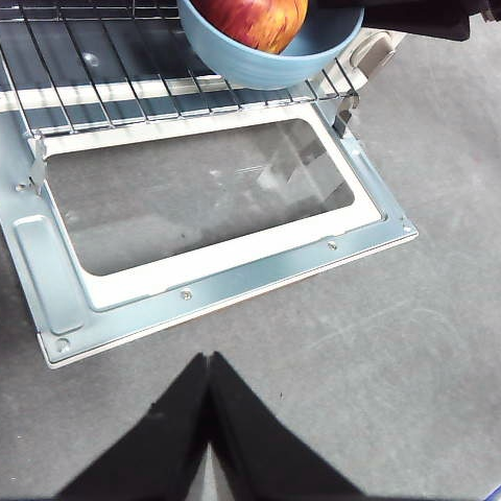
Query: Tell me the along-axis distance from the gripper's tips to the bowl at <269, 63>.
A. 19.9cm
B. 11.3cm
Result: A
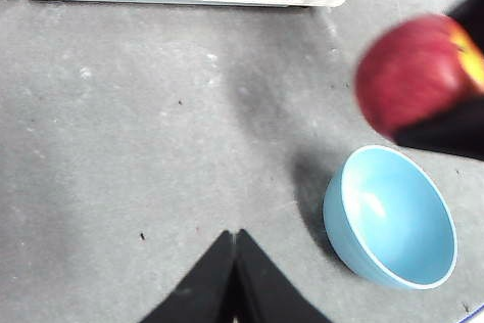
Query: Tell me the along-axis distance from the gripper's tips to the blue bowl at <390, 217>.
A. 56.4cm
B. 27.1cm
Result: B
